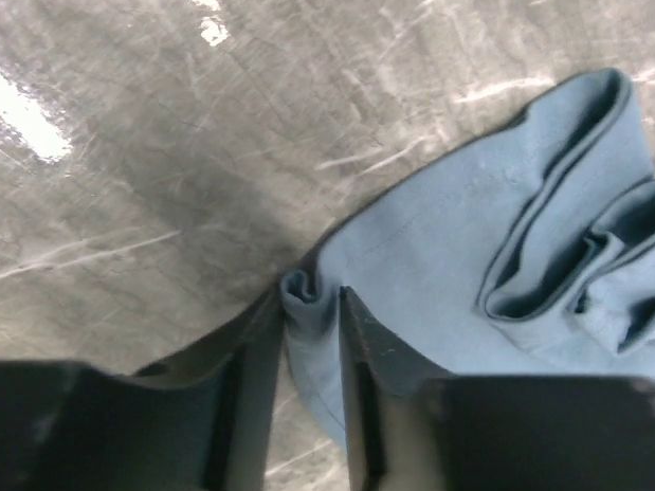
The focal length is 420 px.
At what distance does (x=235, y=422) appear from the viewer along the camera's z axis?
3.01 inches

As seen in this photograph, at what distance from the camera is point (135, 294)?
0.132m

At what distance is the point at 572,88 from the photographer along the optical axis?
15.9cm

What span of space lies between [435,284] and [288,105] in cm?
9.7

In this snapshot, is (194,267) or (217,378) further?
(194,267)

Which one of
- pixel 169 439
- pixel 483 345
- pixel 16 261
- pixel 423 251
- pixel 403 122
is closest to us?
pixel 169 439

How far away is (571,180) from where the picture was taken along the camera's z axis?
0.553ft

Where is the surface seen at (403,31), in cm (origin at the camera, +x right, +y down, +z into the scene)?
(2.4, -6.7, 12.9)

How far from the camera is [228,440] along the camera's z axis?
0.072 meters

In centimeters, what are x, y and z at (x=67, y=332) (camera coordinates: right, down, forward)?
(-8.2, 2.8, 12.9)

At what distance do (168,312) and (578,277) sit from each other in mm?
166

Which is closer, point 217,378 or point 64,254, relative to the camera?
point 217,378

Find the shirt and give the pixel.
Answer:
[466,232]

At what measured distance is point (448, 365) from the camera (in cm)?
20.3

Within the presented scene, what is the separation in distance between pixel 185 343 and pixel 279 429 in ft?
0.213

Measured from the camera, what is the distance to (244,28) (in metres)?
0.112

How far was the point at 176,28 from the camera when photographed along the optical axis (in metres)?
0.107

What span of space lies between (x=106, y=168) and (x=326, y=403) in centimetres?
13.0
